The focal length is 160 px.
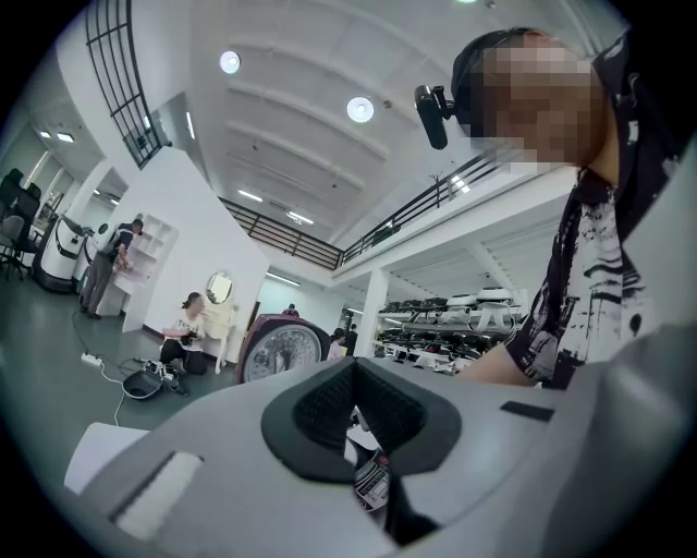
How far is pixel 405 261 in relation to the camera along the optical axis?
236.6cm

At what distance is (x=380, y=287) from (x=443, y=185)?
199.6 cm

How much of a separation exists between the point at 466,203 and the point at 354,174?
4.877 metres

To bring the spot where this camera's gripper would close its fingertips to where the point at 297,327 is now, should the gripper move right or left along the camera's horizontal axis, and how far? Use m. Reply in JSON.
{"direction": "left", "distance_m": 0.146}

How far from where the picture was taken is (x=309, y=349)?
0.455 meters

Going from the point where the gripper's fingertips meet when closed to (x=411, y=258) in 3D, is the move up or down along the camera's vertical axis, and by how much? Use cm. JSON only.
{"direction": "up", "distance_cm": 31.2}

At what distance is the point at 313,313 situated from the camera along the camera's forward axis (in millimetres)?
5647

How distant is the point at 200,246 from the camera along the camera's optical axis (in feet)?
7.745

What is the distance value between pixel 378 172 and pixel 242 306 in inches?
214.36

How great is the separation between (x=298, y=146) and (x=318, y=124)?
106.7 centimetres

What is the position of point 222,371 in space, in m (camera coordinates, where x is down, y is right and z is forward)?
(1.477, -1.981, 1.987)

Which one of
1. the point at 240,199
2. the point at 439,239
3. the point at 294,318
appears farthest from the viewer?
the point at 240,199

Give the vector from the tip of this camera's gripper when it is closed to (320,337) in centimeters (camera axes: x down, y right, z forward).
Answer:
(12.9, -9.4, 36.3)

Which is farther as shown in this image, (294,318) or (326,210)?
(326,210)

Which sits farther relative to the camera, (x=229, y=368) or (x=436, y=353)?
(x=229, y=368)

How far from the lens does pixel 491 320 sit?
106.4 cm

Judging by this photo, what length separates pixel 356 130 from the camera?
384.0cm

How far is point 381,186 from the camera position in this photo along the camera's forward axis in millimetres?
4557

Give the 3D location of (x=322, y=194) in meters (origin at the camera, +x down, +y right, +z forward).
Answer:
(-3.328, -1.072, 6.192)

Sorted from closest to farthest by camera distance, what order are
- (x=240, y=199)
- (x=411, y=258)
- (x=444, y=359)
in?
(x=444, y=359), (x=411, y=258), (x=240, y=199)

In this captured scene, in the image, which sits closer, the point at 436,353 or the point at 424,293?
the point at 436,353

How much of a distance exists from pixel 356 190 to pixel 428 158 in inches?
107.68

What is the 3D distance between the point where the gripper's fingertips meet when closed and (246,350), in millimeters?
321

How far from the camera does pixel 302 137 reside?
420.1 cm

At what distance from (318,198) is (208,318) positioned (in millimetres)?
5963

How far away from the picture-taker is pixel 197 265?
90.33 inches

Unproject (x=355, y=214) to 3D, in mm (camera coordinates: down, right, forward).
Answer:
(-2279, 221, 5746)
